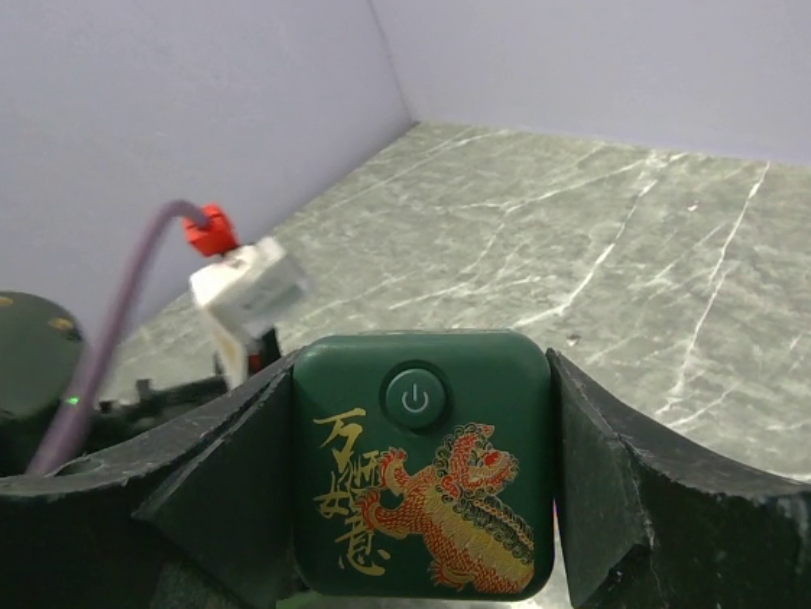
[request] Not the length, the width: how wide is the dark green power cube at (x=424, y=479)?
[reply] 54 mm
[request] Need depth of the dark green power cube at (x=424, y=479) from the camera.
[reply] Somewhere near 117 mm.
